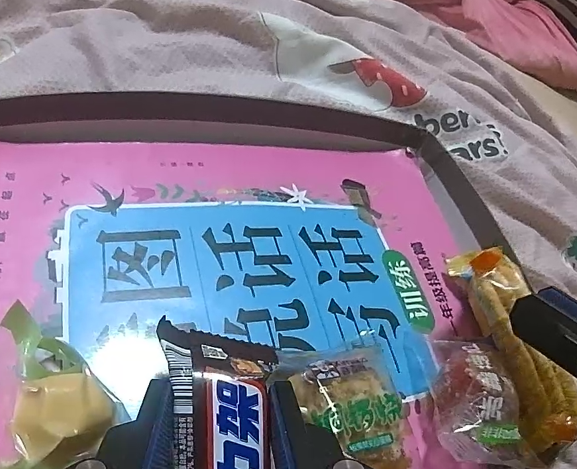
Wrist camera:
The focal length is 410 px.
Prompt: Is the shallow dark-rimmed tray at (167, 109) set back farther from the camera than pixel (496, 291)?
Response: Yes.

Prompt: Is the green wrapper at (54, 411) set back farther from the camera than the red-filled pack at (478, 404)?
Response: No.

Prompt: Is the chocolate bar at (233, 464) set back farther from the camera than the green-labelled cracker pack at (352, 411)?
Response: No.

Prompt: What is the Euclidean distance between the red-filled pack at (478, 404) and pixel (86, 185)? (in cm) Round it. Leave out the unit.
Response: 20

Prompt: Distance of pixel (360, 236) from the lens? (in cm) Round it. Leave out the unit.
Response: 23

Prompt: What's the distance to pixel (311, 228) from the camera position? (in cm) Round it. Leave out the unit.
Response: 22

